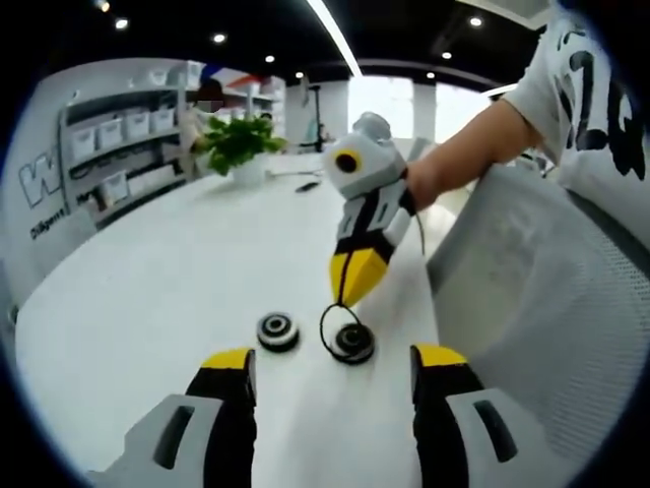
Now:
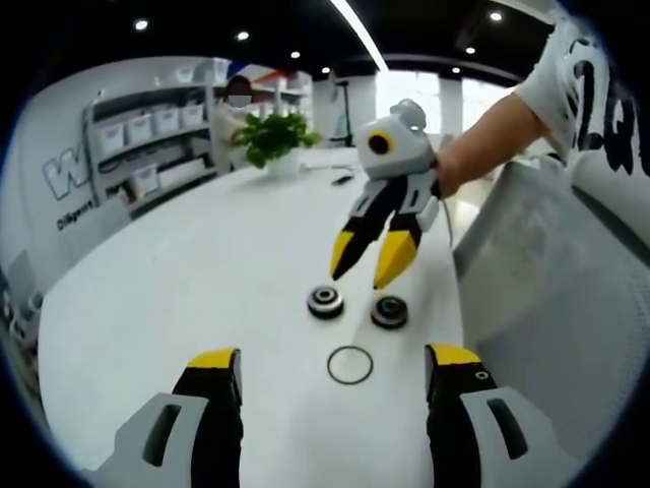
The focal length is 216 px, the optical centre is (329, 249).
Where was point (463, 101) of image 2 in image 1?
[436, 105]
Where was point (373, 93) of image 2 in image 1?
[345, 98]
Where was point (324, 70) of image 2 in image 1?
[298, 75]
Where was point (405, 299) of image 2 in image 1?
[373, 324]
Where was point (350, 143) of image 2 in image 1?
[319, 149]
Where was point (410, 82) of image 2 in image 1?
[384, 88]
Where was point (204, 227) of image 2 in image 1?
[162, 240]
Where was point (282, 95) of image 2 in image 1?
[254, 99]
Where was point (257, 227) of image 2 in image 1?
[214, 240]
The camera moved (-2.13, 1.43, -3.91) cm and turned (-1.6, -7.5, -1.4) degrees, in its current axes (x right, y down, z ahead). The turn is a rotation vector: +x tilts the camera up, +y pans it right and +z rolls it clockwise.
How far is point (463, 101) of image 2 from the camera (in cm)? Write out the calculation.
Match in image 1: (436, 105)
Lens distortion: too large to triangulate
Estimated depth ~ 308.5 cm
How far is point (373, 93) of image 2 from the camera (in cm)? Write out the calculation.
Match in image 1: (345, 98)
Lens distortion: too large to triangulate
Estimated depth ~ 377.2 cm
